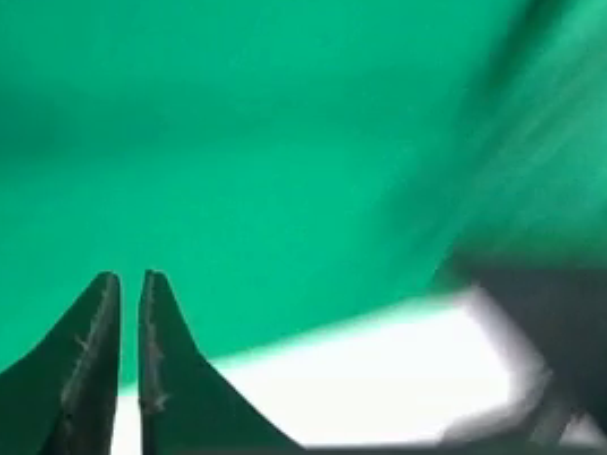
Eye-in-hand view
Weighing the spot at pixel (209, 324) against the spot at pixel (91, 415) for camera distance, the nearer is the spot at pixel (91, 415).
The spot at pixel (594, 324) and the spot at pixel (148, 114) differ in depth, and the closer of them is the spot at pixel (148, 114).
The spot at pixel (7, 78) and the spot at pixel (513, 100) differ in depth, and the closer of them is the spot at pixel (7, 78).
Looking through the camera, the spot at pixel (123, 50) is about 21 centimeters away.
